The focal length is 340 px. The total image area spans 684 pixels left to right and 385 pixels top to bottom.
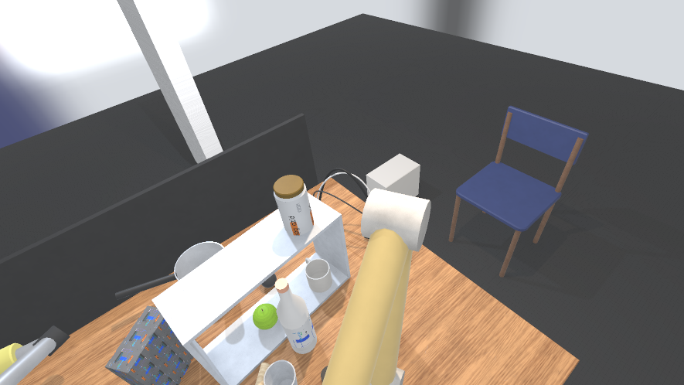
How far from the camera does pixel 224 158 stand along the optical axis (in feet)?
4.267

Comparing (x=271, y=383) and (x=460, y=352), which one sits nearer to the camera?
(x=271, y=383)

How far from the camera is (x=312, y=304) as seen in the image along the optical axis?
41.98 inches

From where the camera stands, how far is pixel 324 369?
3.008 ft

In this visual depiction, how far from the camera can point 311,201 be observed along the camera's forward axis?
38.78 inches

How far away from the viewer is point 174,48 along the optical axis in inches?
87.97

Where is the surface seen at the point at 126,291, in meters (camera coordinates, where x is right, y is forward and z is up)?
(-0.654, 1.041, -0.302)

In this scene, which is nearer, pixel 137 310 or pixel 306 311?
pixel 306 311

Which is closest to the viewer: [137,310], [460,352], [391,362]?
[391,362]

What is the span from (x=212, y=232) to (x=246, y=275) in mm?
687

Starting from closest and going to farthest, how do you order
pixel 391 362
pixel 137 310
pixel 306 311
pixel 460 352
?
pixel 391 362, pixel 306 311, pixel 460 352, pixel 137 310

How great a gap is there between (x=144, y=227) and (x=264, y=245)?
613mm

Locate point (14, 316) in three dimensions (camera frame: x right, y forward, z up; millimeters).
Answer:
(-1041, 1089, -395)

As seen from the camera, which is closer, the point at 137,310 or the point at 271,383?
the point at 271,383

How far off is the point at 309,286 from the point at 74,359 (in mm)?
726

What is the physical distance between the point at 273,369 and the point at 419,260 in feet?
1.851

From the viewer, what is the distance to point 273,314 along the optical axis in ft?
3.266

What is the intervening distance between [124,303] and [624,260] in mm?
2636

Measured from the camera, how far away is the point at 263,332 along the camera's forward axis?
1018 mm

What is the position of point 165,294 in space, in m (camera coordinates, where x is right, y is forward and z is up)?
(-0.414, 0.803, -0.240)

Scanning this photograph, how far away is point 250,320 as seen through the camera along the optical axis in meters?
1.049

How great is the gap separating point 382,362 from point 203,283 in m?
0.447

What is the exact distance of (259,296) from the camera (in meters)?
1.120
